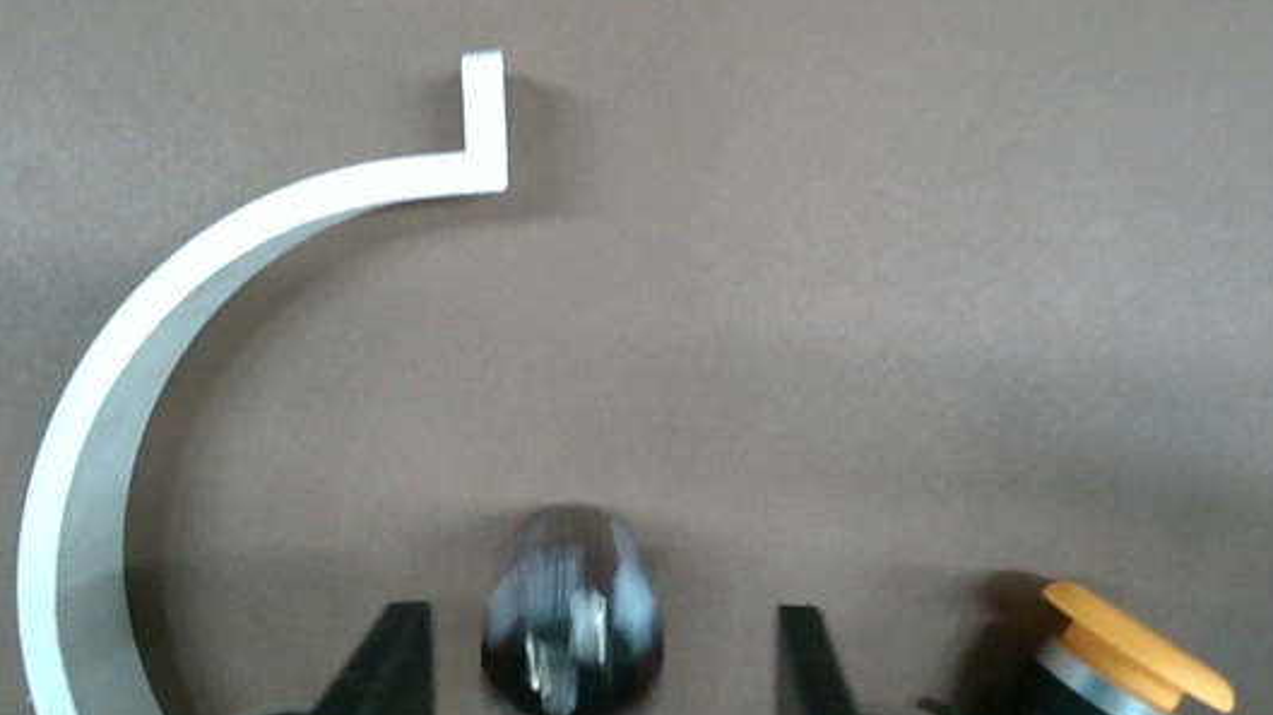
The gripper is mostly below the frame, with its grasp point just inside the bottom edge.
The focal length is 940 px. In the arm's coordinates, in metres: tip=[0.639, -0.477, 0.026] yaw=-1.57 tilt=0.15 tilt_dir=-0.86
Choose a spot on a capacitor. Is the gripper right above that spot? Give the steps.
Capacitor: at (573, 617)
Spot straight below the gripper: (601, 683)
Error right in the image ≈ -0.005 m
Error up in the image ≈ 0.017 m
Image right, in the arm's axes = (cos(yaw), sin(yaw)) = (cos(-1.57), sin(-1.57)) = (0.001, -1.000)
Image up, in the arm's axes = (-sin(yaw), cos(yaw)) = (1.000, 0.001)
Move = error right × image right + error up × image up = -0.005 × (0.001, -1.000) + 0.017 × (1.000, 0.001) = (0.017, 0.005) m
New position = tip + move = (0.639, -0.477) + (0.017, 0.005) = (0.656, -0.472) m
Distance to move = √(0.017² + 0.005²) = 0.018 m
Lined up (within 0.02 m)? 0.018 < 0.02, so yes
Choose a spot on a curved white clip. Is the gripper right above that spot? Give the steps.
Curved white clip: at (135, 396)
Spot straight below the gripper: (601, 683)
Error right in the image ≈ -0.083 m
Error up in the image ≈ 0.052 m
Image right, in the arm's axes = (cos(yaw), sin(yaw)) = (cos(-1.57), sin(-1.57)) = (0.001, -1.000)
Image up, in the arm's axes = (-sin(yaw), cos(yaw)) = (1.000, 0.001)
Move = error right × image right + error up × image up = -0.083 × (0.001, -1.000) + 0.052 × (1.000, 0.001) = (0.052, 0.083) m
New position = tip + move = (0.639, -0.477) + (0.052, 0.083) = (0.691, -0.394) m
Distance to move = √(0.052² + 0.083²) = 0.098 m
Lined up (within 0.02 m)? 0.098 ≥ 0.02, so no
